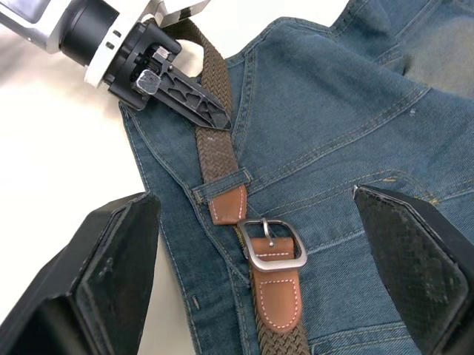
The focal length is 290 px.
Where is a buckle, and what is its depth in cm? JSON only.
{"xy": [277, 265], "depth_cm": 19.2}
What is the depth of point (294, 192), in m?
0.243
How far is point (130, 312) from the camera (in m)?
0.071
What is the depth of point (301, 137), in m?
0.270
